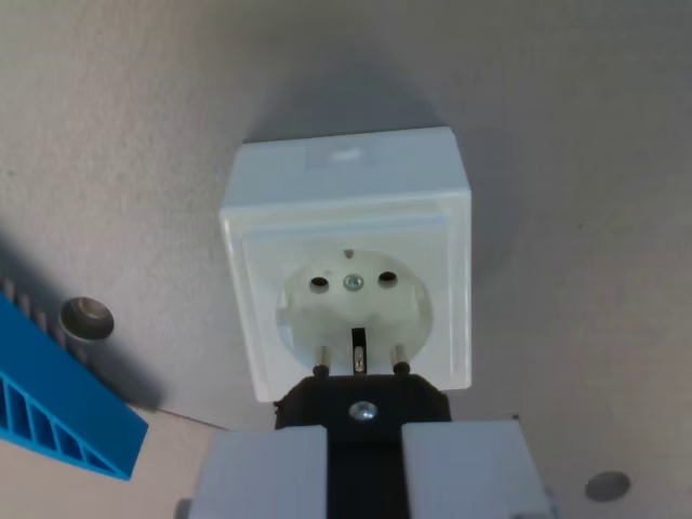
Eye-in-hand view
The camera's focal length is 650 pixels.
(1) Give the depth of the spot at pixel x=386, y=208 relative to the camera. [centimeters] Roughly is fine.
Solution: 16 centimeters
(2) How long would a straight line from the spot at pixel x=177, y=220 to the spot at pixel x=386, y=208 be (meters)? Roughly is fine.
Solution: 0.08 meters
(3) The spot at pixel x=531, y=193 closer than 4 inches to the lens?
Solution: Nope
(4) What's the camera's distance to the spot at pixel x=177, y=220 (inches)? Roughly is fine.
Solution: 8 inches
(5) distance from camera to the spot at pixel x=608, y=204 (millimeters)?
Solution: 203 millimeters
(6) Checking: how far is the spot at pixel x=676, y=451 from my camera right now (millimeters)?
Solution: 257 millimeters
